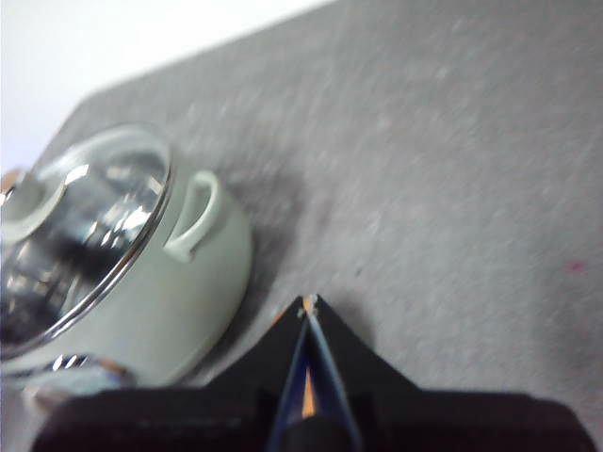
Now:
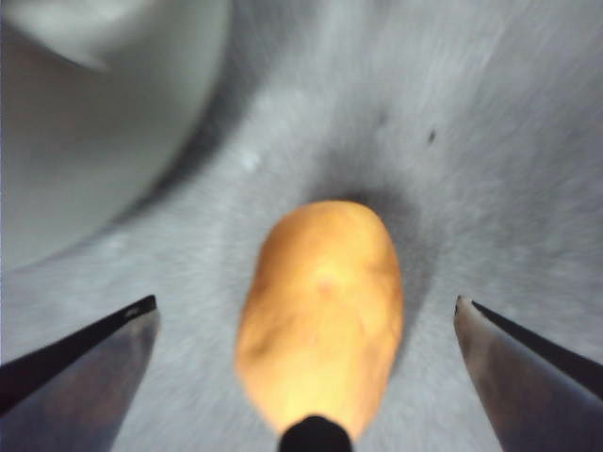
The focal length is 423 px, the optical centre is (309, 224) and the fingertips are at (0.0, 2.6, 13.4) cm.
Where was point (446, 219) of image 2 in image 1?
[374, 307]
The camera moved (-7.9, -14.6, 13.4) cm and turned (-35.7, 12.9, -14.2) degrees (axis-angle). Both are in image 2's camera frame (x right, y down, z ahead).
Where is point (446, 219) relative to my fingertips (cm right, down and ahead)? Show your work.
In image 1: (374, 307)
Lens distortion: small
With the camera's turn undone = (374, 307) rotated by (35.7, -12.9, 14.2) degrees = (289, 35)
Shift in y = 35 - 219 = -184 px
Pixels from centre = 35 - 224 = -189 px
Depth = (focal length * move down - pixels from centre * move ahead) / shift = (423 * (-14.6) - (-189) * 13.4) / (-184) = (-6175.8 - (-2532.6)) / (-184) = -3643.2 / (-184) = 19.8 cm
Right of the camera = (x - centre x) * depth / focal length = (446 - 309) * 19.8 / 423 = 6.4 cm
Down from the camera = (y - centre y) * depth / focal length = (219 - 224) * 19.8 / 423 = -0.2 cm
From the fingertips = (right, down, depth) - fingertips = (6.4, -0.2, 19.8) - (0.0, 2.6, 13.4) = (6.4, -2.8, 6.4) cm
Between the fingers? no
